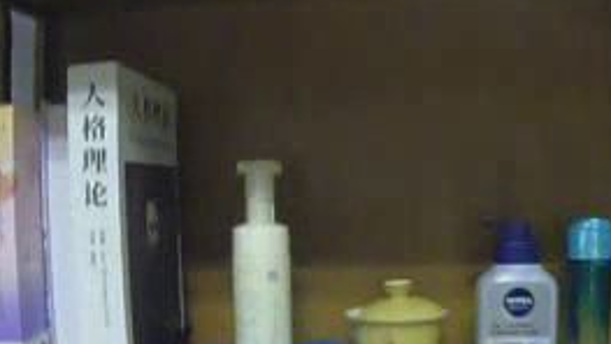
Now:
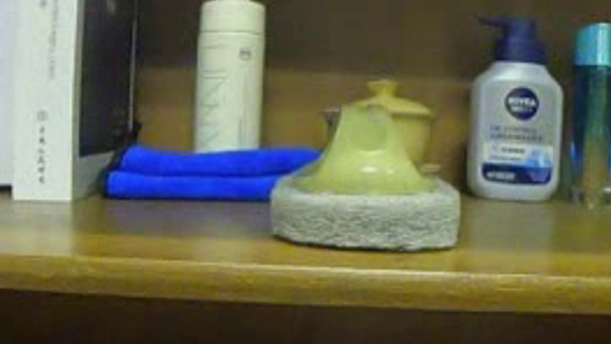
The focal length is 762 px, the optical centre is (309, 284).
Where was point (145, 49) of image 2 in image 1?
[188, 254]
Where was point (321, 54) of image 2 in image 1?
[347, 246]
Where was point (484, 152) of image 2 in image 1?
out of view
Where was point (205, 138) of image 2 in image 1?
out of view
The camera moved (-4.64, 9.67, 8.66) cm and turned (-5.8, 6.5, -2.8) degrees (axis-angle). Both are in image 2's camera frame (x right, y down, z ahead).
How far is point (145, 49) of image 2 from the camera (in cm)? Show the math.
Match in image 1: (188, 254)
Lens distortion: too large to triangulate
Depth by eye ~ 55.4 cm
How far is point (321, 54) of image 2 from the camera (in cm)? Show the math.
Match in image 1: (347, 246)
Lens distortion: too large to triangulate
Depth by eye ~ 56.1 cm
